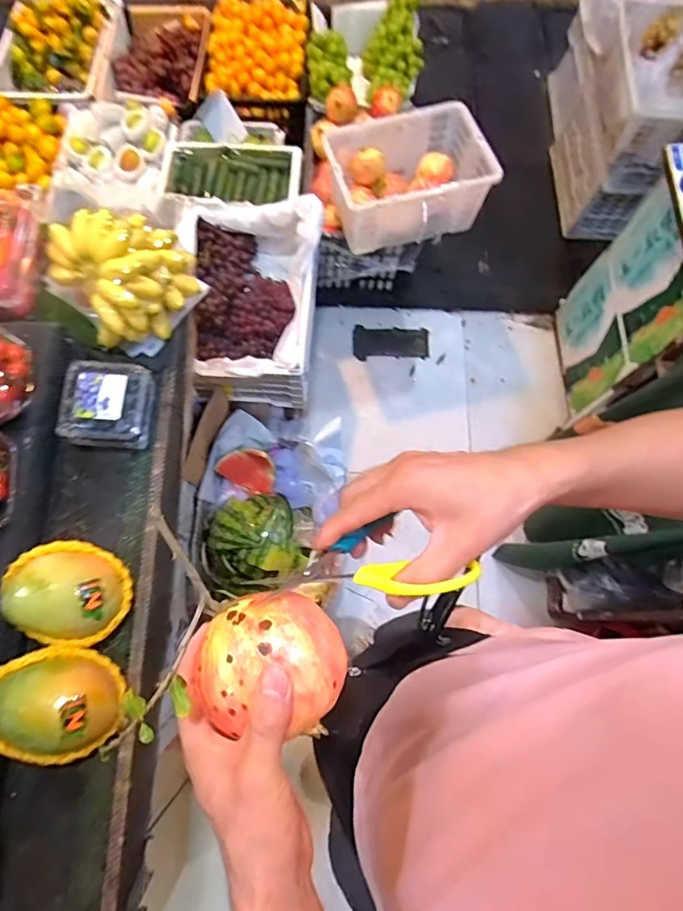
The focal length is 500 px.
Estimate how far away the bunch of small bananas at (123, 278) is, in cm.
70.6
